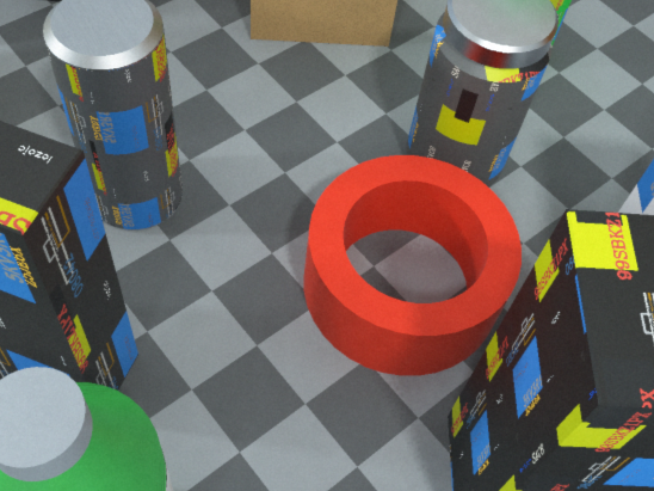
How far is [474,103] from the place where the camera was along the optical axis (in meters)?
0.43

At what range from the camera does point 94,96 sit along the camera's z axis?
0.37 m

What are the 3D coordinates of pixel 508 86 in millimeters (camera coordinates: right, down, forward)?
(93, -81, 414)

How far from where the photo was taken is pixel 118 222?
1.491 feet

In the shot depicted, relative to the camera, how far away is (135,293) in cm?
44.3

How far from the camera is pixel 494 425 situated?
12.95 inches

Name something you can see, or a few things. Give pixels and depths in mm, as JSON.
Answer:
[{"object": "can", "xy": [118, 102], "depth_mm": 373}, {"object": "bottle", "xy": [69, 473], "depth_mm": 240}]

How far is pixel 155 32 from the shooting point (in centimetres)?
36.6

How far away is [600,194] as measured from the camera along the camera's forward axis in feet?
1.66

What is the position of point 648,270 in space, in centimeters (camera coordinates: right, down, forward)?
(10.0, 0.8, 25.1)

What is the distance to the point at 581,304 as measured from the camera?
24.3 cm

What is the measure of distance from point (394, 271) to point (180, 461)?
0.16 m
